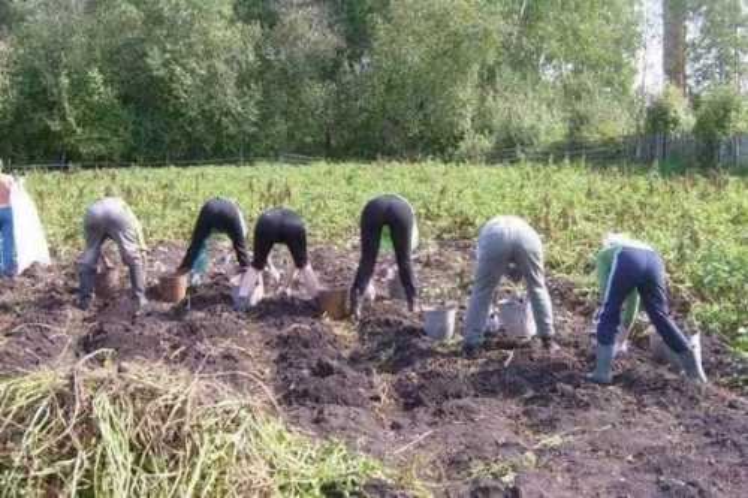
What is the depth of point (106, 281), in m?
8.45
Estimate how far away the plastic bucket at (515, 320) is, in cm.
701.2
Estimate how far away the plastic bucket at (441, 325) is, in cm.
703.1
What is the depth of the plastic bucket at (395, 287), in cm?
850.8
